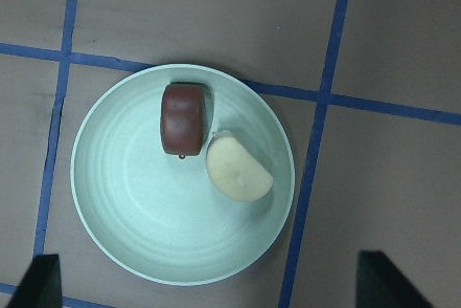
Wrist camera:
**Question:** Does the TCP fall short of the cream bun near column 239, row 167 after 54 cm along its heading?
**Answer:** no

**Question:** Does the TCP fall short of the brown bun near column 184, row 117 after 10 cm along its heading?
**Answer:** yes

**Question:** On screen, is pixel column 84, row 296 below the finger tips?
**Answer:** yes

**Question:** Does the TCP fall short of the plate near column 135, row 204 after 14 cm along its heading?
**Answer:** yes

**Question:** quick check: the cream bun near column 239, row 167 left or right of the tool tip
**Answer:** right

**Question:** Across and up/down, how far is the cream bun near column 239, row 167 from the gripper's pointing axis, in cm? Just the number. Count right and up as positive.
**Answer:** (4.9, -3.4)

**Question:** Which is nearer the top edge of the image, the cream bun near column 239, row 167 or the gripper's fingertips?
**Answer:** the cream bun near column 239, row 167

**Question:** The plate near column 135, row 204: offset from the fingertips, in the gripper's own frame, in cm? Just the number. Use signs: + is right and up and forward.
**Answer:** (-4.4, -8.3, 29.4)

